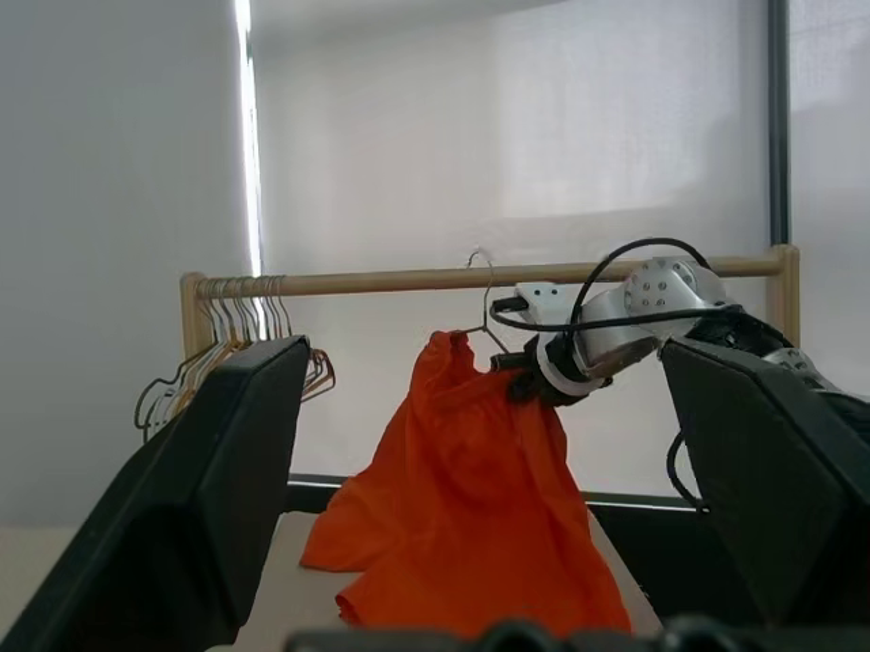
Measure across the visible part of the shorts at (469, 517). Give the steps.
True size ~ 31.7 cm
Opposite edges: (372, 457), (629, 616)
Apparent size = sqrt((629 - 372)**2 + (616 - 457)**2) = 302 px
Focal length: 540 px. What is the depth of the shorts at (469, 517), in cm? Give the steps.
Distance from the camera = focal length * true size / apparent size = 540 * 31.7 / 302 = 56.7 cm
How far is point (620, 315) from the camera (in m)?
0.412
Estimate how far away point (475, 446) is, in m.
0.518
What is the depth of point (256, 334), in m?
0.790
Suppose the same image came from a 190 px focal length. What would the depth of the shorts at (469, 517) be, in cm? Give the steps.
Distance from the camera = focal length * true size / apparent size = 190 * 31.7 / 302 = 19.9 cm
